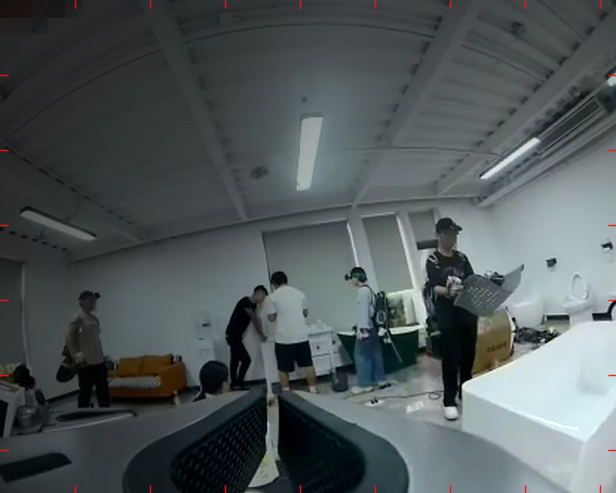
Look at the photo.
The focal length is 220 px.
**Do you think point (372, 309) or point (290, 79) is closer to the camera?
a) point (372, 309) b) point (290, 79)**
b

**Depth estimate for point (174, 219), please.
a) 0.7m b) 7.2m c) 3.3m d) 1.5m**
c

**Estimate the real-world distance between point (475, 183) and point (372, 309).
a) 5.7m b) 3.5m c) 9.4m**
b

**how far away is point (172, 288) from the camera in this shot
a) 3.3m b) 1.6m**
a

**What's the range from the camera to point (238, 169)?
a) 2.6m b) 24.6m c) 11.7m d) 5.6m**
a

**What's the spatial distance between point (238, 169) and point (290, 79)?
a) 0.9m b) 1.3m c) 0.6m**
b

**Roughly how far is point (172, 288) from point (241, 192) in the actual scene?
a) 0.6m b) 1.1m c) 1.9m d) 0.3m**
c

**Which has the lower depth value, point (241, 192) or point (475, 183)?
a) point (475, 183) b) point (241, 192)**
b

